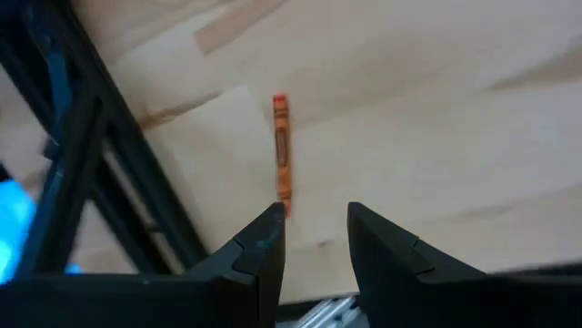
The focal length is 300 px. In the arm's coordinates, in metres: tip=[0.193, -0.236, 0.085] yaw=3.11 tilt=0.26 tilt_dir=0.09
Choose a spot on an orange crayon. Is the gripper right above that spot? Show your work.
Orange crayon: pixel (279, 98)
Where the gripper would land: (346, 142)
Gap right in the picture ≈ -0.046 m
Gap up in the picture ≈ 0.027 m
Picture right, in the arm's axes = (cos(yaw), sin(yaw)) = (cos(3.11), sin(3.11)) = (-1.000, 0.032)
Picture up, in the arm's axes = (-sin(yaw), cos(yaw)) = (-0.032, -1.000)
Move = gap right × picture right + gap up × picture up = -0.046 × (-1.000, 0.032) + 0.027 × (-0.032, -1.000) = (0.045, -0.028) m
Target = tip + move = (0.193, -0.236) + (0.045, -0.028) = (0.238, -0.264) m
Length of the move = √(0.045² + (-0.028)²) = 0.053 m
Lined up (within 0.02 m)? 0.053 ≥ 0.02, so no
